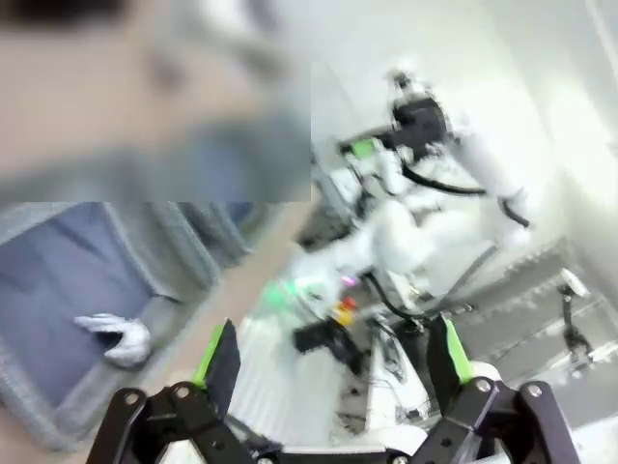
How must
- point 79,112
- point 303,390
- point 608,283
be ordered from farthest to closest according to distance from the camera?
point 608,283, point 303,390, point 79,112

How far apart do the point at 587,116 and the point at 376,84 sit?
2.12m

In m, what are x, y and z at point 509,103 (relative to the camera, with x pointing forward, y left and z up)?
(3.006, -1.997, 1.375)

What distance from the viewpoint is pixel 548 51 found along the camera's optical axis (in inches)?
76.98

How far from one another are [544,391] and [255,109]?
1.07 m

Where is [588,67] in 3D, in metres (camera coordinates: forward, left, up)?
(1.523, -1.745, 1.088)

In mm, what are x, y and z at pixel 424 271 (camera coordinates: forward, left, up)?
(2751, -902, -262)

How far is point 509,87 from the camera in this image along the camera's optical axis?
293.8 centimetres

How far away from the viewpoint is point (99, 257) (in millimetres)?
358

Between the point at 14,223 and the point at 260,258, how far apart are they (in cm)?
48.2

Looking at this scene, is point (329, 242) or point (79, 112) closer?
point (79, 112)

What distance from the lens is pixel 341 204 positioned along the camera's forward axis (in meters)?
2.08

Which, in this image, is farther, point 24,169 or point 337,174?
point 337,174

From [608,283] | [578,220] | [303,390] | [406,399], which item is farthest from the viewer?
[578,220]

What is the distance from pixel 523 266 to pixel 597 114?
227.8cm

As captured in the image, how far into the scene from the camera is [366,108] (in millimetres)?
3484

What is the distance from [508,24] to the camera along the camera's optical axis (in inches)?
93.66

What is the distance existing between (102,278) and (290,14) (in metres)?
3.76

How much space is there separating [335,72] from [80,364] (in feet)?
12.02

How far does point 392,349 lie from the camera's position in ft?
4.21

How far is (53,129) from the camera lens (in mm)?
349

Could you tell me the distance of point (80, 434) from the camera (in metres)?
0.22
